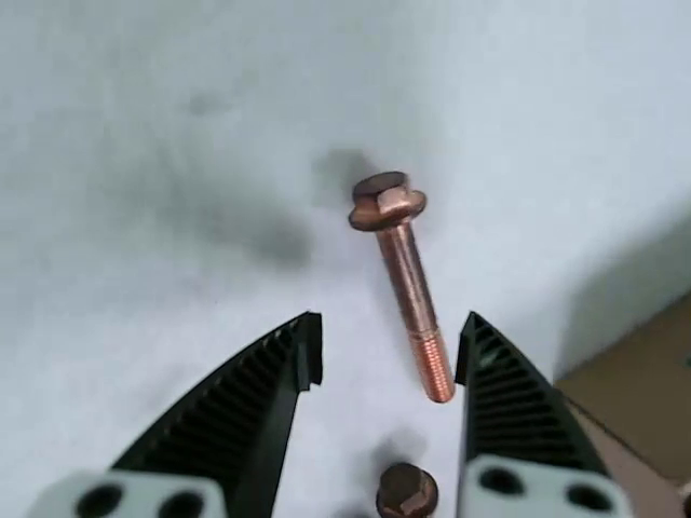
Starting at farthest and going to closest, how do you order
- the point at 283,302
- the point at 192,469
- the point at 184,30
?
1. the point at 283,302
2. the point at 184,30
3. the point at 192,469

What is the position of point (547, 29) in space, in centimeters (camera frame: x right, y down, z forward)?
(6.0, -6.8, 14.5)

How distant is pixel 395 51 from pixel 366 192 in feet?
0.137

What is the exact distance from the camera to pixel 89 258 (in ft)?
0.409

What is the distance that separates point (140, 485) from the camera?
2.86 inches

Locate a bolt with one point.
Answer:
(400, 274)

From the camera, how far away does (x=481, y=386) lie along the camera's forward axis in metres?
0.100

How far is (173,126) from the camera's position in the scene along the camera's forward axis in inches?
4.83

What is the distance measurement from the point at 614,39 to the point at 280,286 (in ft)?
0.422

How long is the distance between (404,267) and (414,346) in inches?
1.14

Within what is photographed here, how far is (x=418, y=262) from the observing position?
13.4 cm

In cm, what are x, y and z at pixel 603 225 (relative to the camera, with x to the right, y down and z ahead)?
(8.8, -1.1, 16.7)

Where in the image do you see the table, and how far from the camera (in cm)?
(163, 128), 12.2 cm

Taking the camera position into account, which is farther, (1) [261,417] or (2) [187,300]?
(2) [187,300]

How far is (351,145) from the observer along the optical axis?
0.136 metres

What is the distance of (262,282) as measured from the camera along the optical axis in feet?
0.455

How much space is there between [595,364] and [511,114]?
0.293 feet

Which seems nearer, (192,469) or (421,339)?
(192,469)

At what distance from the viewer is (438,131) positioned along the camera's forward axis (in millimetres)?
143
